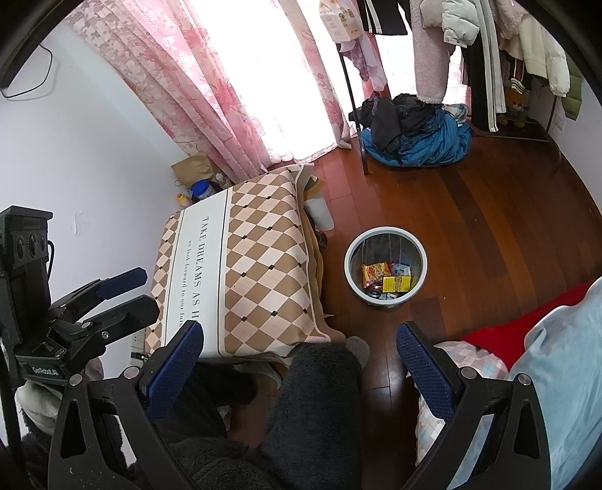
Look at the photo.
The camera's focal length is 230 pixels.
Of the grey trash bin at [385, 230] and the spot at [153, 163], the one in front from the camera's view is the grey trash bin at [385, 230].
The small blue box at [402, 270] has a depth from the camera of 74.0 cm.
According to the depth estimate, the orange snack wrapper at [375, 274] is 76.0 cm from the camera.
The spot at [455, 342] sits 42.7 cm from the camera.
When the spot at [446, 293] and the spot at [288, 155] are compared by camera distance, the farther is the spot at [288, 155].
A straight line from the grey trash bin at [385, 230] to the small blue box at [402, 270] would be 16.7 cm long.
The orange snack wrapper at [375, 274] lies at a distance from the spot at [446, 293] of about 31.5 cm.
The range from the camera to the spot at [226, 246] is 65.5 cm.
